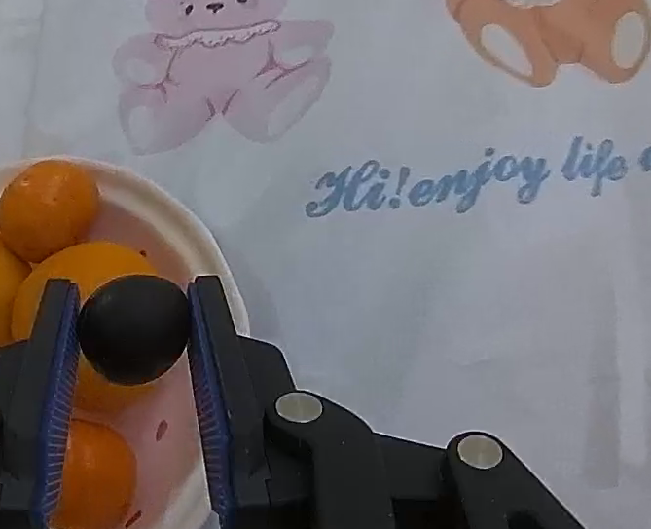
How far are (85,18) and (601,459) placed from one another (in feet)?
1.040

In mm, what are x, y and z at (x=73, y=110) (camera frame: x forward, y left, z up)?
(266, 122, 74)

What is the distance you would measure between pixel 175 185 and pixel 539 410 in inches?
6.82

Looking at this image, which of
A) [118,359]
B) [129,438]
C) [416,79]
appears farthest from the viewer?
[416,79]

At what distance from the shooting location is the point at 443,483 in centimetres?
8.0

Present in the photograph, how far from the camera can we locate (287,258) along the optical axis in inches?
9.01

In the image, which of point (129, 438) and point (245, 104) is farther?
point (245, 104)

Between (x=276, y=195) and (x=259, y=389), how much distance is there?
152mm

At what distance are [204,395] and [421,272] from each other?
5.40 inches

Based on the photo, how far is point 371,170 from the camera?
0.234 meters

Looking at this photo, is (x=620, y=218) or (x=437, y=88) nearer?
(x=620, y=218)

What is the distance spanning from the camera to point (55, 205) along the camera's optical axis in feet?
0.697

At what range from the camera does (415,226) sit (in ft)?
0.739

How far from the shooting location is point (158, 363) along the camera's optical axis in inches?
4.51

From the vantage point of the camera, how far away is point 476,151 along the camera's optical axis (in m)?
0.231

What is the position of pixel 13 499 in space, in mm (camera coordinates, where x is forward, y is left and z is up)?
(65, 36, -32)

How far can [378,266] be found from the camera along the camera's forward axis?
22.3cm

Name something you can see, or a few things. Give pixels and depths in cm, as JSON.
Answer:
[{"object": "dark round fruit", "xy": [135, 330], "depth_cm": 10.9}]
